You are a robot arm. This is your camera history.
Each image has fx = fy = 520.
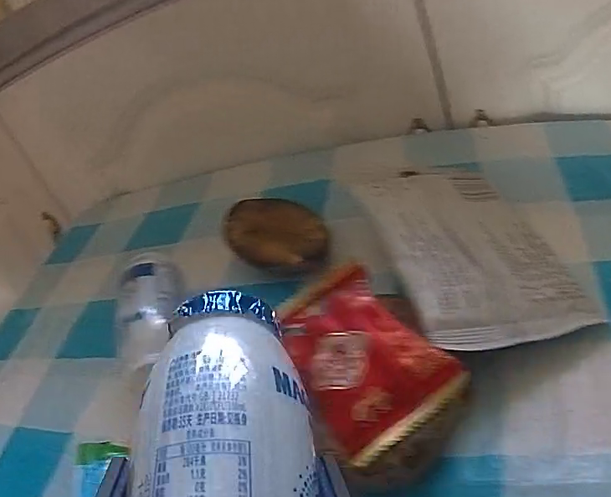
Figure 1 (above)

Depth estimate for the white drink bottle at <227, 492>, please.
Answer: 3.3 inches
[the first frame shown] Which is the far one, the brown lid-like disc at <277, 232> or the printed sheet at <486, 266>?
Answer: the brown lid-like disc
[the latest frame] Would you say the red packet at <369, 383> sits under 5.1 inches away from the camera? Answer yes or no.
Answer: no
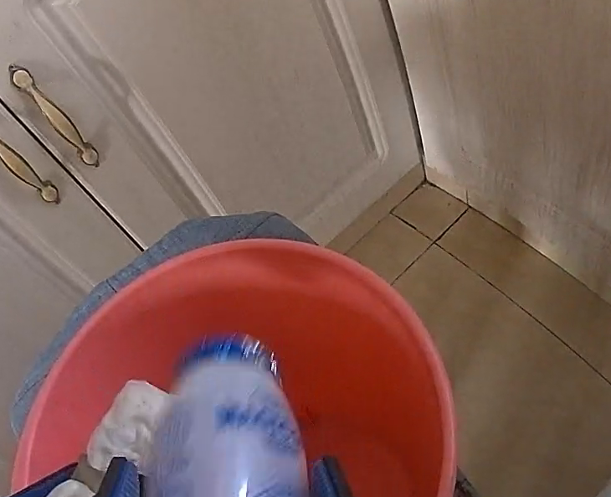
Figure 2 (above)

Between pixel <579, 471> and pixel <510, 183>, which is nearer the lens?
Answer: pixel <579, 471>
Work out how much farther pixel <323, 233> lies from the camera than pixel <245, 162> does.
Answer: 6.4 inches
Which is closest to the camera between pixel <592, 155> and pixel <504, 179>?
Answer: pixel <592, 155>
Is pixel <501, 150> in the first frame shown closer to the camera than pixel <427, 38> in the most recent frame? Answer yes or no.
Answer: yes
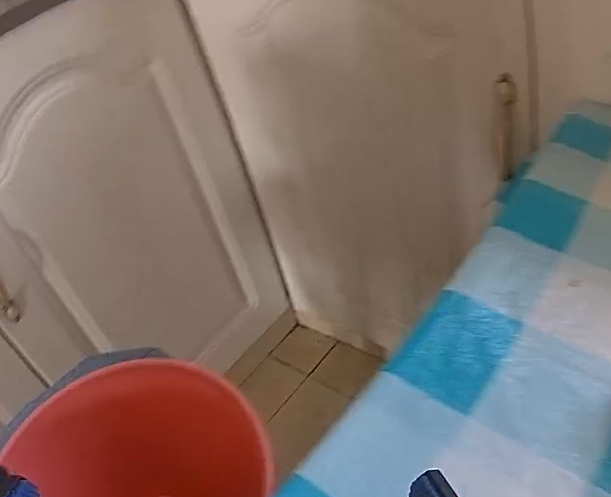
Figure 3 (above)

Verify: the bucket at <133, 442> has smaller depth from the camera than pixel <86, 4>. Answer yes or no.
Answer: yes
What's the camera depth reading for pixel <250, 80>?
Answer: 24.9 inches
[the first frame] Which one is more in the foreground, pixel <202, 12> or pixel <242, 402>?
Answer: pixel <242, 402>
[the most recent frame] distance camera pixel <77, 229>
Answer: 22.4 inches
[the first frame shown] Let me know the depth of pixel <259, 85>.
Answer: 16.1 inches
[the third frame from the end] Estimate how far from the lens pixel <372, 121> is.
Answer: 16.4 inches
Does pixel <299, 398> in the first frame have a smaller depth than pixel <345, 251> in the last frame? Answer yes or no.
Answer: yes
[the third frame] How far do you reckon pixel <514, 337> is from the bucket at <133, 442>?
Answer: 12.3 inches
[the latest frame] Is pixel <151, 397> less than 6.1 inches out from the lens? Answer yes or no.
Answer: no
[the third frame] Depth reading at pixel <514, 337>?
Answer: 8.3 inches
